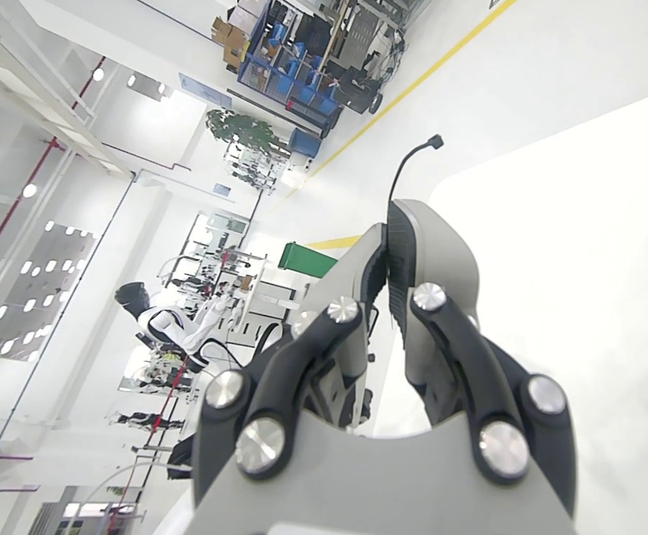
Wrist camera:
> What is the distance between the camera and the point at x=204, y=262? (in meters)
Maybe 6.33 m.
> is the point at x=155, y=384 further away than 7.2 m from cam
No
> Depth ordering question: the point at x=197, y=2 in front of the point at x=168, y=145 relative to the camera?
Yes
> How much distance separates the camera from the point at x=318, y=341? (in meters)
Approximately 0.08 m.
